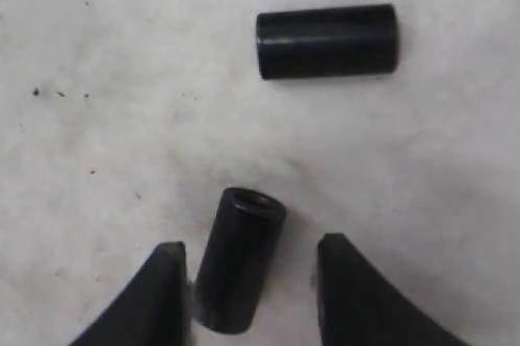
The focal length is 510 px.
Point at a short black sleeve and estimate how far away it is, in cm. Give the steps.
Pixel: (233, 280)
Edges: (215, 331), (258, 192)
Apparent size = sqrt((258 - 215)^2 + (331 - 192)^2) = 145 px
Physical size: about 3.6 cm
Distance from the camera = focal length * physical size / apparent size = 510 * 3.6 / 145 = 12.7 cm
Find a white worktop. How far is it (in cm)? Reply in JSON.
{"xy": [35, 18], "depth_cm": 13.5}
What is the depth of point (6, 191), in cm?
14.2
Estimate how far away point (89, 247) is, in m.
0.143
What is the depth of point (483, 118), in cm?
12.9
